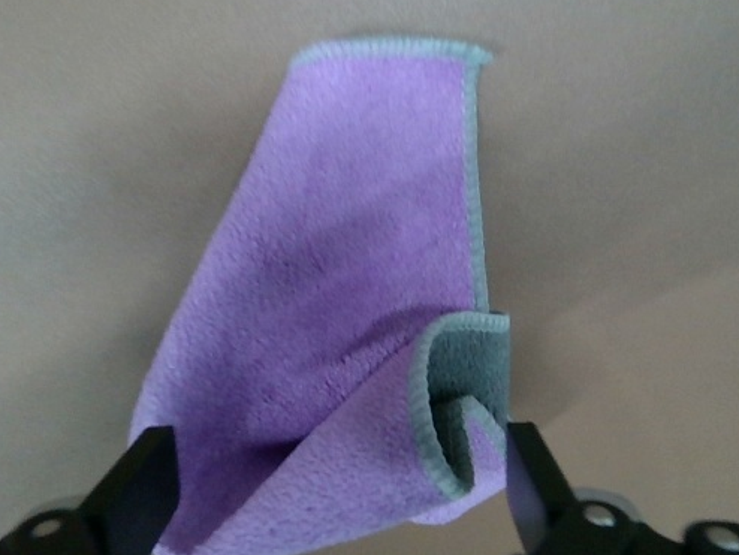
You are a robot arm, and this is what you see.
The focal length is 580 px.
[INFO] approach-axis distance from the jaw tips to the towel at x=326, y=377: 0.026 metres.
